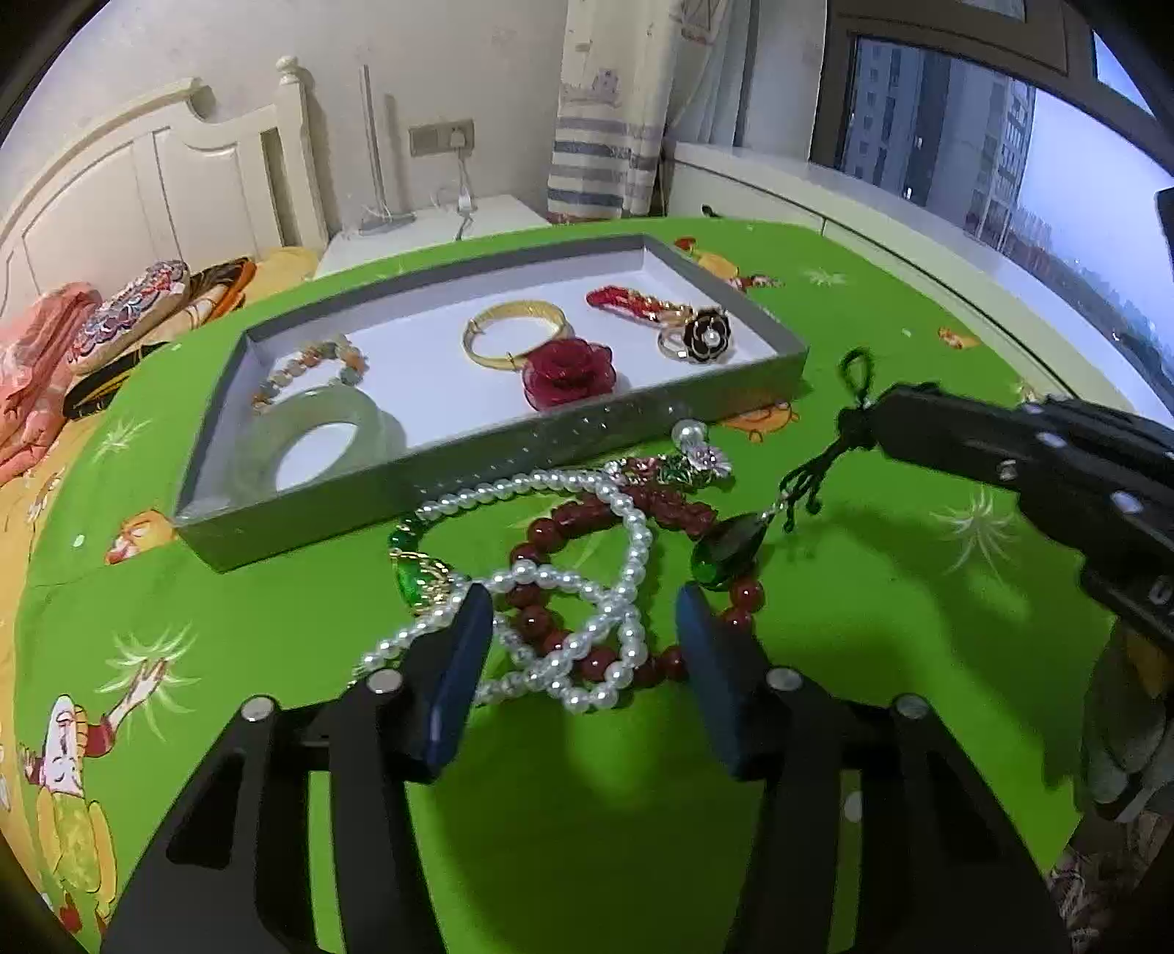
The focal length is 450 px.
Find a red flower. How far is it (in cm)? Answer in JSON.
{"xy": [569, 369], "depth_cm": 19.4}
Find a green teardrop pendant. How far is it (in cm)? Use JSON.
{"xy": [723, 555], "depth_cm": 13.6}
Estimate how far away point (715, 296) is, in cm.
25.0
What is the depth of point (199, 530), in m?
0.124
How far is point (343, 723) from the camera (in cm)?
6.2
